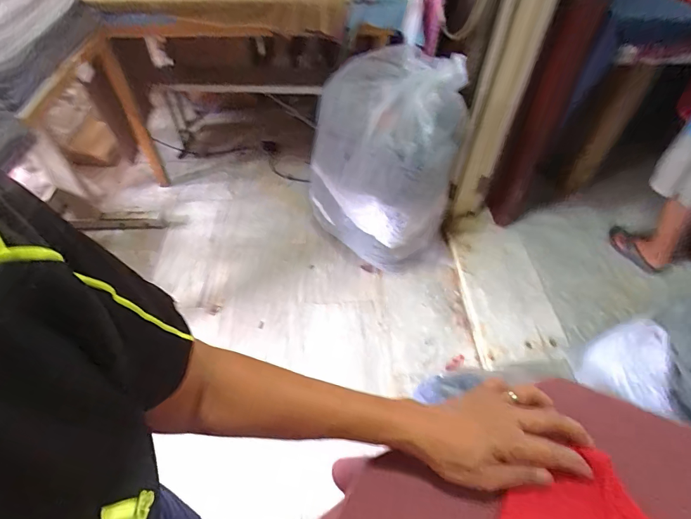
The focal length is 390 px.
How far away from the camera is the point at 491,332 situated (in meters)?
1.367

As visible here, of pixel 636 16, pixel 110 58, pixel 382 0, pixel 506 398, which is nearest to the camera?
pixel 506 398

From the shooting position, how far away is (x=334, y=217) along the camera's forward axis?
4.877ft

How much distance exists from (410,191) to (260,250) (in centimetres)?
73.2

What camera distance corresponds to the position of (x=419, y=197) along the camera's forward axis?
123.5 centimetres

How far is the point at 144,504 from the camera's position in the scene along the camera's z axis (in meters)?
0.205

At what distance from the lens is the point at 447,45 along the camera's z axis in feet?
4.231

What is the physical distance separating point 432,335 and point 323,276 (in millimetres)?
465

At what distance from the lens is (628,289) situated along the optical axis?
156.0cm

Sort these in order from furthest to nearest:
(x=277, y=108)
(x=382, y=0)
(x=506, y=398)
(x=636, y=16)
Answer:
1. (x=277, y=108)
2. (x=382, y=0)
3. (x=636, y=16)
4. (x=506, y=398)

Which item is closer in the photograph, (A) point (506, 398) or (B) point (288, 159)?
(A) point (506, 398)

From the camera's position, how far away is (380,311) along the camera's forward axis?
143.7 cm

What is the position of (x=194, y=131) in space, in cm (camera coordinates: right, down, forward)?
(-81.1, -69.1, 210.3)

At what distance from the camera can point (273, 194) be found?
1825 mm

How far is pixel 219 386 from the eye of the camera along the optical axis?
14.13 inches

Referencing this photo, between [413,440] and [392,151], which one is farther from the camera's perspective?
[392,151]

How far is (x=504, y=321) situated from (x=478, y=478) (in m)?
1.143

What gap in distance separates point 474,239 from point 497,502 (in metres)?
1.382

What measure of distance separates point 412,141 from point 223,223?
1.019 m

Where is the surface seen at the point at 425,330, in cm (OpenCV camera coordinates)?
(28.5, 25.1, 138.8)

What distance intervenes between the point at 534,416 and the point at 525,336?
108.2cm

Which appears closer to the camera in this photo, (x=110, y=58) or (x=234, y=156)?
(x=110, y=58)

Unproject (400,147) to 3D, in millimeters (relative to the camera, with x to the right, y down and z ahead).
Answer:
(156, -316, 1102)
